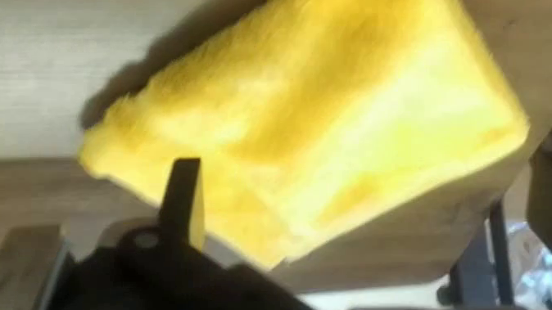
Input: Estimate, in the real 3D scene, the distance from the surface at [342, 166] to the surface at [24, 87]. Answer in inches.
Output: They're about 5.6 in apart.
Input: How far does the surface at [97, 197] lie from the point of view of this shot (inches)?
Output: Its depth is about 12.3 in.
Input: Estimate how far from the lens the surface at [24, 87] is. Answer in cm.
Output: 24.9 cm from the camera.
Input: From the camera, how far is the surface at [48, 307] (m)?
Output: Somewhere near 0.096 m.
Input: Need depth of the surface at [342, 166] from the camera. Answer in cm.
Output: It's about 27.6 cm away.
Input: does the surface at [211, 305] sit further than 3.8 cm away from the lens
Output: Yes.
